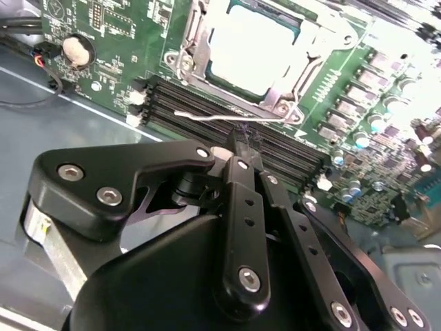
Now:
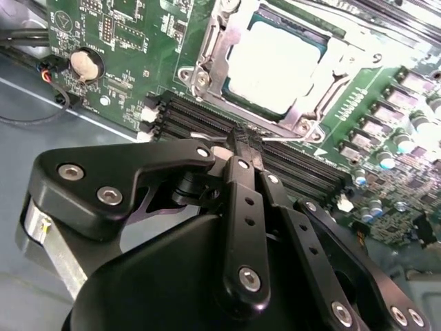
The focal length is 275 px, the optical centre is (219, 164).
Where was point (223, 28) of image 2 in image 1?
[204, 13]
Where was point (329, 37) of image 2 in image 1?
[302, 20]
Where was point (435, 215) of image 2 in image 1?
[411, 194]
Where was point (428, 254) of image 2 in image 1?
[405, 232]
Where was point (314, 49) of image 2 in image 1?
[288, 31]
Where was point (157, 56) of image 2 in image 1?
[144, 42]
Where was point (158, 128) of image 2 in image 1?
[146, 111]
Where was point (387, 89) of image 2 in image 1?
[359, 70]
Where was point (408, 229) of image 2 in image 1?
[387, 209]
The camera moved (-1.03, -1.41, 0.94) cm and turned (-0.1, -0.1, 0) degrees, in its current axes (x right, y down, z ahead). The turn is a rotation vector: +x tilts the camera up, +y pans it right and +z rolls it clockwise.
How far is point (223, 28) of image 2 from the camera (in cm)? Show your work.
Same point in image 1: (204, 13)
Lens distortion: small
Corrected for the turn = (204, 13) rotated by (0.1, 0.1, 0) degrees = (204, 12)
Disparity in x = 204 - 223 = -19 px
Pixels from centre = 204 - 219 = -15 px
Depth = (focal length * move right - pixels from centre * move ahead) / disparity = (275 * (-1.03) - (-15) * 0.94) / (-19) = (-283.25 - (-14.1)) / (-19) = -269.15 / (-19) = 14.2 cm
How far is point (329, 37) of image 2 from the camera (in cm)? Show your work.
Same point in image 1: (302, 20)
Lens distortion: small
Corrected for the turn = (302, 20) rotated by (0.1, 0.1, 0) degrees = (303, 19)
Disparity in x = 303 - 329 = -26 px
Pixels from centre = 303 - 219 = 84 px
Depth = (focal length * move right - pixels from centre * move ahead) / disparity = (275 * (-1.03) - 84 * 0.94) / (-26) = (-283.25 - 78.96) / (-26) = -362.21 / (-26) = 13.9 cm
